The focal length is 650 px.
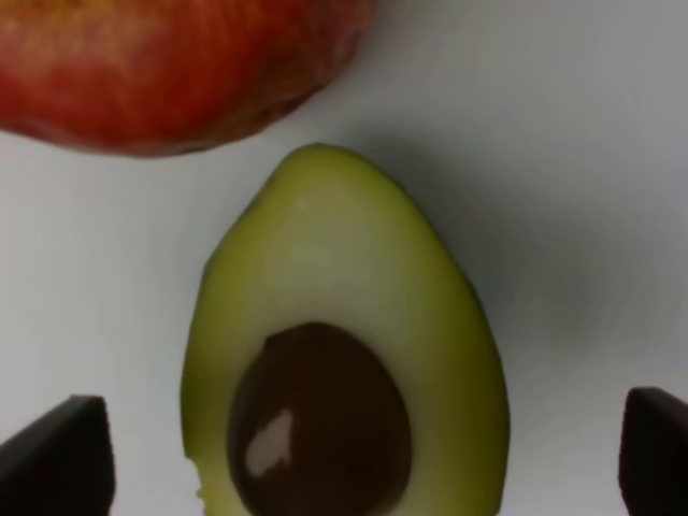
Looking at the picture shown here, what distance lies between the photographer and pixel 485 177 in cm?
14.9

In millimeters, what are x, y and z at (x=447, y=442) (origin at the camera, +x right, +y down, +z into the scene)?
(19, 32, 116)

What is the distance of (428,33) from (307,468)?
0.095 metres

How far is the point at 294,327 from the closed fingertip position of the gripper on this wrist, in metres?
0.023

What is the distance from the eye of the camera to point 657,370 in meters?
0.154

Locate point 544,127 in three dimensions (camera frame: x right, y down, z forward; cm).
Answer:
(4.5, -3.0, 14.5)

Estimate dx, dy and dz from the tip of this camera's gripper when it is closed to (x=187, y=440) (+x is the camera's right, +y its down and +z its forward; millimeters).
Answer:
(-36, 6, 13)

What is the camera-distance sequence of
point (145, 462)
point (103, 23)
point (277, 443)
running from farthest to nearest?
point (145, 462) → point (277, 443) → point (103, 23)

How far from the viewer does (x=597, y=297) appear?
0.499 ft

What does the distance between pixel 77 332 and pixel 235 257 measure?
69 mm

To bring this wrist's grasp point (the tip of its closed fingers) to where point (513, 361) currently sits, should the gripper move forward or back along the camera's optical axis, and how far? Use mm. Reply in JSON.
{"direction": "forward", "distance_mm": 39}

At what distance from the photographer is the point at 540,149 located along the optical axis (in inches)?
5.75

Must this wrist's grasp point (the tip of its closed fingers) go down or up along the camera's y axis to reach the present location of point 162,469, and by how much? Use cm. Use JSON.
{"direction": "down", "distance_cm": 2.6}

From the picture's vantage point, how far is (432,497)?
119mm

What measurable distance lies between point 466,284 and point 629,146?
5.7 cm

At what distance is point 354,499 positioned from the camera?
11.2 centimetres

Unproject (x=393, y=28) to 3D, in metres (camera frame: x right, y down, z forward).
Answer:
(0.011, -0.052, 0.144)

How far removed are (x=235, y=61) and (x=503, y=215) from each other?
0.089 metres

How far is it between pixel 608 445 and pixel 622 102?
0.082 meters

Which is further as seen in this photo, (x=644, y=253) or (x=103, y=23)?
(x=644, y=253)

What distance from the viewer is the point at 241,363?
126mm

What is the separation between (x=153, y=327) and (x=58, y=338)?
0.088 ft

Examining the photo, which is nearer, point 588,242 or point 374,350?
point 374,350

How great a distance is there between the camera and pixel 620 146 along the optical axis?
0.144 metres

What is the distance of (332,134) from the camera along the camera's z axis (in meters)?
0.152

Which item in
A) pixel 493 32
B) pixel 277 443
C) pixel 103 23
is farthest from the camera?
pixel 493 32

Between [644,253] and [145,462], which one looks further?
[145,462]
